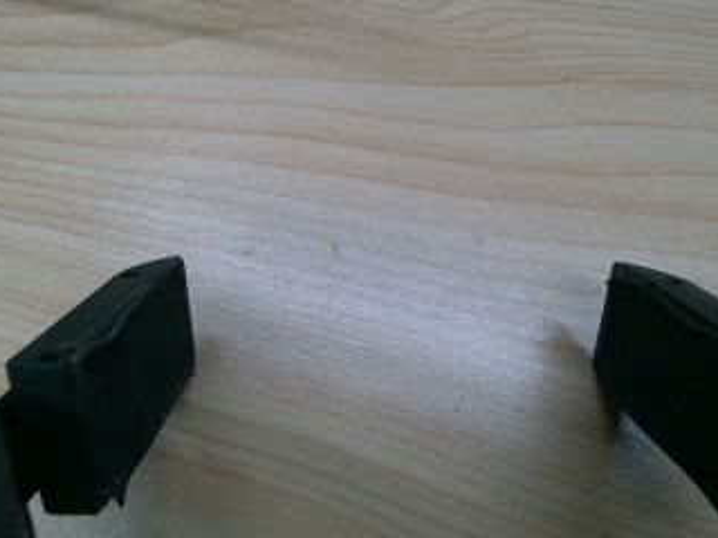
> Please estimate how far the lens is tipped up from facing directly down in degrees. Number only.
27
